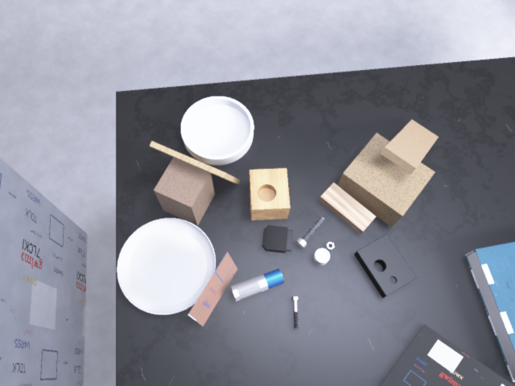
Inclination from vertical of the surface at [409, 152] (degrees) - 57°
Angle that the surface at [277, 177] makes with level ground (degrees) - 0°
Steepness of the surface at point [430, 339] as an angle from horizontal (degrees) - 19°
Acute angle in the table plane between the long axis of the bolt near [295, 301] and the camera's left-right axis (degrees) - 89°
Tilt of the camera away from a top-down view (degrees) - 23°
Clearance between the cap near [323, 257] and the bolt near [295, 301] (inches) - 2 inches
